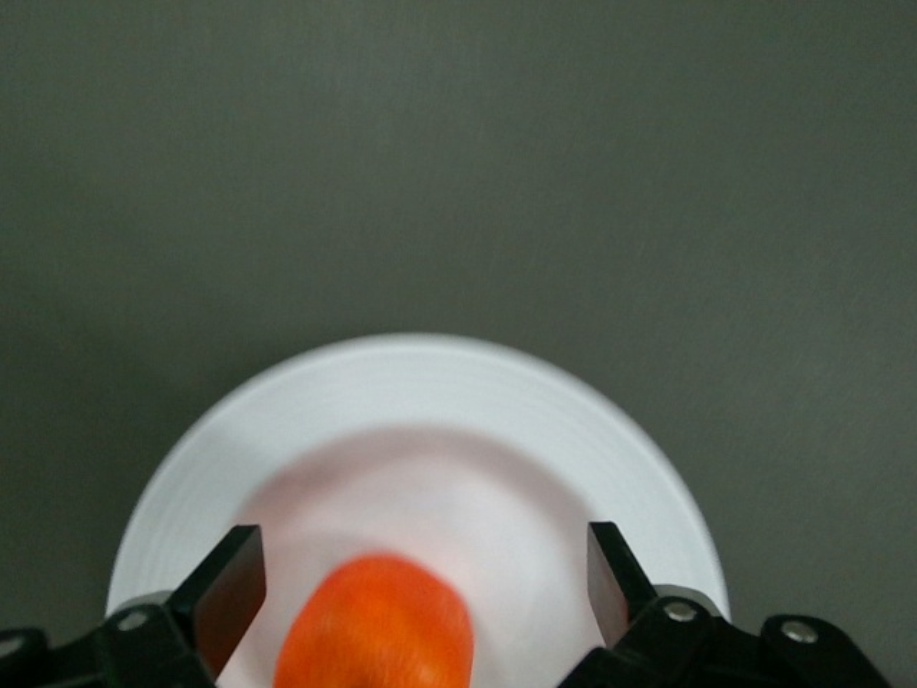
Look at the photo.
Input: To grab the orange, do I steer left or right?
Output: left
